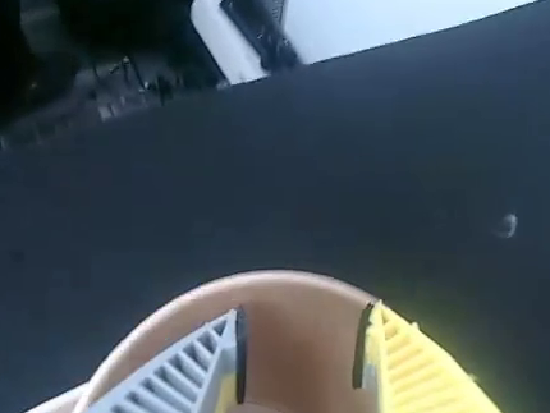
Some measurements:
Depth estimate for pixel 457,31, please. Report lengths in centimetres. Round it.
46 centimetres
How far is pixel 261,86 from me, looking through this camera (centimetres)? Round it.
42 centimetres
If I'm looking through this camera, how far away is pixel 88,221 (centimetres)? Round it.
35 centimetres
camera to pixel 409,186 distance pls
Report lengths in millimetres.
383 millimetres
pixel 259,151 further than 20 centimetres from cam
yes
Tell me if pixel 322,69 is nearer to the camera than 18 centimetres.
no
